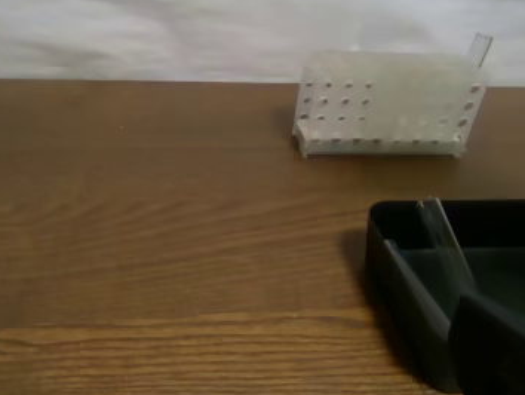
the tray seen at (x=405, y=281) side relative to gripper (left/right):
right
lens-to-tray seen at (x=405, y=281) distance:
0.30 metres
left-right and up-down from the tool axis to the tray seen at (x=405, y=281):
0.11 metres to the right and 0.13 metres down
